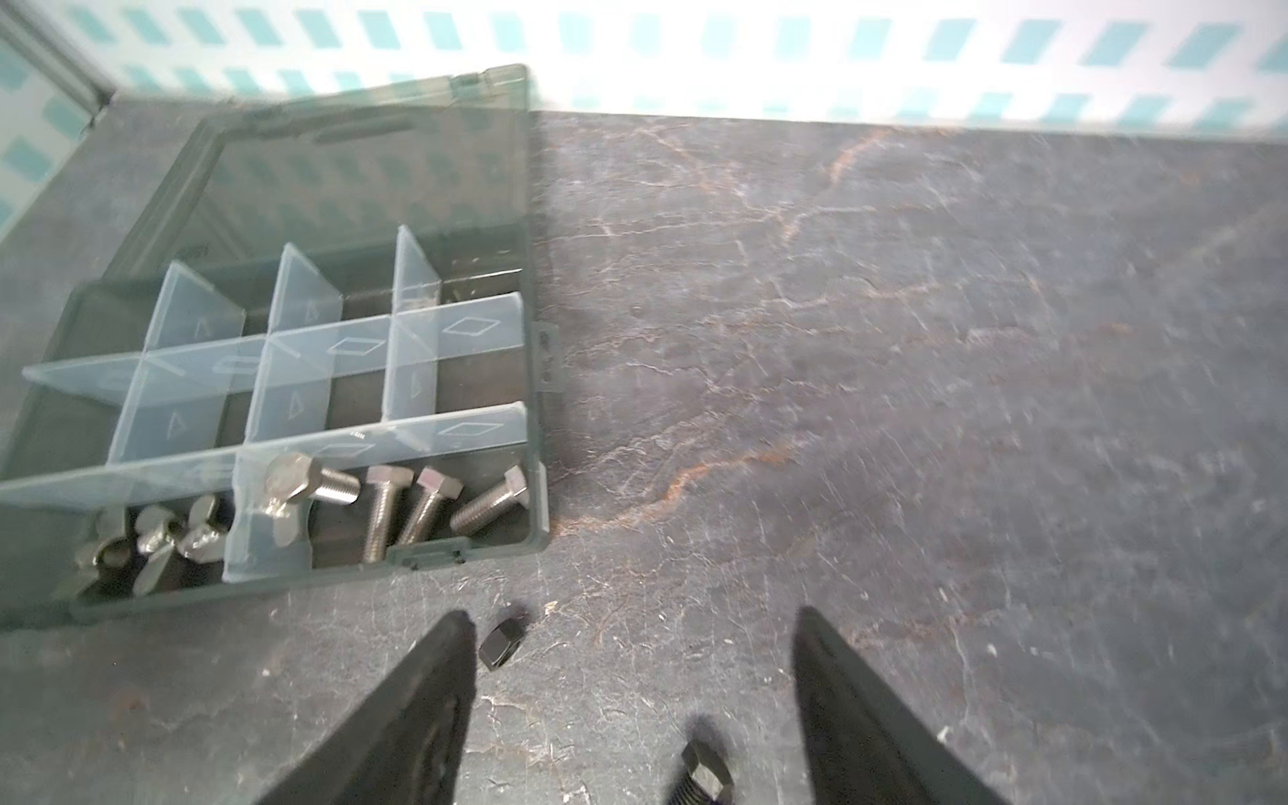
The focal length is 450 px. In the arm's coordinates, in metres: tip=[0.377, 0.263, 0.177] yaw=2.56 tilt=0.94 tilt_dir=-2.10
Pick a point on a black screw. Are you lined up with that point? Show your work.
Black screw: pixel (699, 773)
Spot straight below the gripper: (650, 633)
Gap right in the image ≈ 0.020 m
Gap up in the image ≈ -0.052 m
Image right, in the arm's axes = (cos(yaw), sin(yaw)) = (cos(2.56), sin(2.56)) = (-0.836, 0.549)
Image up, in the arm's axes = (-sin(yaw), cos(yaw)) = (-0.549, -0.836)
Move = gap right * image right + gap up * image up = 0.020 * (-0.836, 0.549) + (-0.052) * (-0.549, -0.836) = (0.012, 0.054) m
Target = tip + move = (0.377, 0.263) + (0.012, 0.054) = (0.389, 0.317) m
Length of the move = sqrt(0.012^2 + 0.054^2) = 0.055 m
Lined up (within 0.02 m)? 0.055 >= 0.02, so no
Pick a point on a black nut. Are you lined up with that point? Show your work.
Black nut: pixel (501, 645)
Spot straight below the gripper: (650, 633)
Gap right in the image ≈ -0.074 m
Gap up in the image ≈ -0.004 m
Image right, in the arm's axes = (cos(yaw), sin(yaw)) = (cos(2.56), sin(2.56)) = (-0.836, 0.549)
Image up, in the arm's axes = (-sin(yaw), cos(yaw)) = (-0.549, -0.836)
Move = gap right * image right + gap up * image up = -0.074 * (-0.836, 0.549) + (-0.004) * (-0.549, -0.836) = (0.064, -0.037) m
Target = tip + move = (0.377, 0.263) + (0.064, -0.037) = (0.441, 0.226) m
Length of the move = sqrt(0.064^2 + (-0.037)^2) = 0.074 m
Lined up (within 0.02 m)? 0.074 >= 0.02, so no
